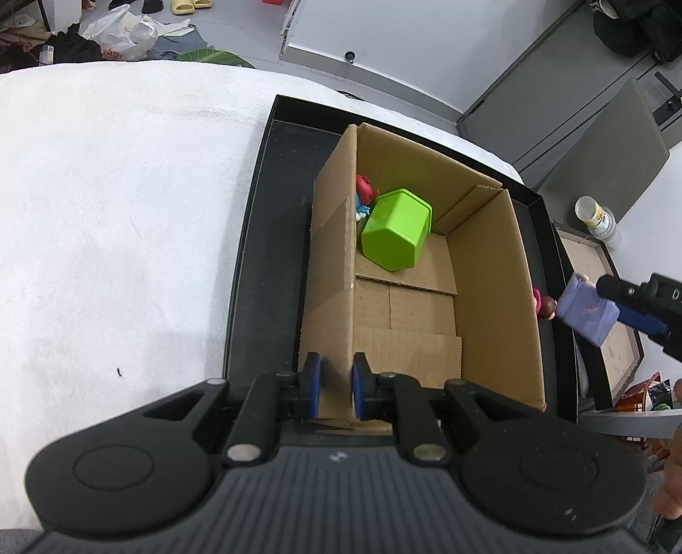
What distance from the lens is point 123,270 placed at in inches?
8.06

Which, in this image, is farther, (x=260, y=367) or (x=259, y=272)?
(x=259, y=272)

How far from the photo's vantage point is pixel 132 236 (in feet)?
0.706

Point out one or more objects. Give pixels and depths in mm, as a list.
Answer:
- black tray (264,256): 251 mm
- green container (394,237): 244 mm
- white cloth (107,213): 211 mm
- open cardboard box (490,298): 256 mm

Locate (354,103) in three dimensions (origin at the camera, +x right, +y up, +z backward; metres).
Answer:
(0.024, 0.240, -0.371)

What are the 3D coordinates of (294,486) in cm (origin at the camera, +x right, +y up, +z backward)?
(-0.8, -3.6, -4.8)

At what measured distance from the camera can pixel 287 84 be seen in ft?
1.116

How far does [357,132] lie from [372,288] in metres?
0.129

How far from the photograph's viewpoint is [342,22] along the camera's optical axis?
94.6cm

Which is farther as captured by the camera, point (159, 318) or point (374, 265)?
point (374, 265)

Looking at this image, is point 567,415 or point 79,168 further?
point 567,415

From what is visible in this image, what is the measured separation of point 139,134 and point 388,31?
121.2 centimetres

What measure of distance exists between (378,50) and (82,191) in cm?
131.2

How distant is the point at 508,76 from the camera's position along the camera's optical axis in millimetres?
1060

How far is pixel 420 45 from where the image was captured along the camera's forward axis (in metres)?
1.021

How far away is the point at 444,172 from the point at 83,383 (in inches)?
12.92

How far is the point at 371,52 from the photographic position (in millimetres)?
1076

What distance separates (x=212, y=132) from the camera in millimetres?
278
